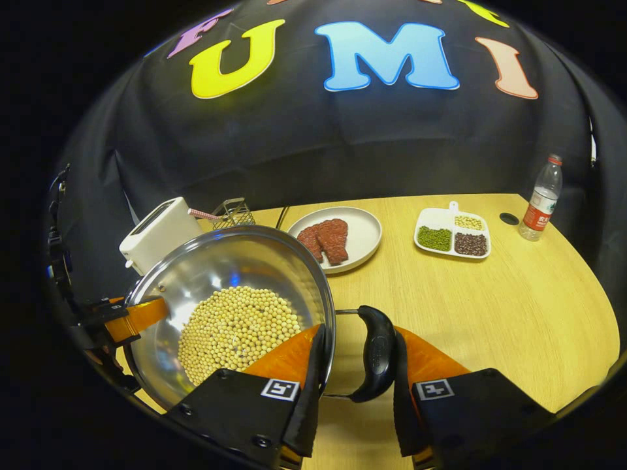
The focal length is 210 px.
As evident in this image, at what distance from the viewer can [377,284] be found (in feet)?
1.08

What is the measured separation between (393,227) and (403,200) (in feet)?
0.47

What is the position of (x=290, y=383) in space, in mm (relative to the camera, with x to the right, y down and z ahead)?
(-14, 68, 66)

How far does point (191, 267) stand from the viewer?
25.3 centimetres

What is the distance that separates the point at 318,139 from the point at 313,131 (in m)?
0.03

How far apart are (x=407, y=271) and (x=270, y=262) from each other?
0.774ft

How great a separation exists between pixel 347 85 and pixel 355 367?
636mm

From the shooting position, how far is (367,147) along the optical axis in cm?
49.3

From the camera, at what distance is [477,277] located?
0.877 ft

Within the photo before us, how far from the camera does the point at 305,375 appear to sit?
0.251 feet

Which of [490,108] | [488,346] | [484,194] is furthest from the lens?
[484,194]

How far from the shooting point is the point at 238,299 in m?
0.24

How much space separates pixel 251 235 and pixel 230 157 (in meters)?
0.48

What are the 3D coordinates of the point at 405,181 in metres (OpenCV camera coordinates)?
(0.250, -0.175, 0.528)

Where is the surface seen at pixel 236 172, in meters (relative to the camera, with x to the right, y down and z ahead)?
(-0.253, -0.222, 0.615)

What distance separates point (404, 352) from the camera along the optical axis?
0.09 metres

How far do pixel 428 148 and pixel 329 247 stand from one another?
1.302ft

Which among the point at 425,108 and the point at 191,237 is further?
the point at 191,237

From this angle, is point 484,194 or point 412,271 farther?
point 484,194

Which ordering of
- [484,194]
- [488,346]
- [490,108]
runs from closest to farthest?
[488,346] < [490,108] < [484,194]

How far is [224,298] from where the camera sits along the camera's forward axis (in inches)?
9.62

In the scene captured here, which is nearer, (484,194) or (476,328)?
(476,328)

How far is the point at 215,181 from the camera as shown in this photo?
63.9 centimetres
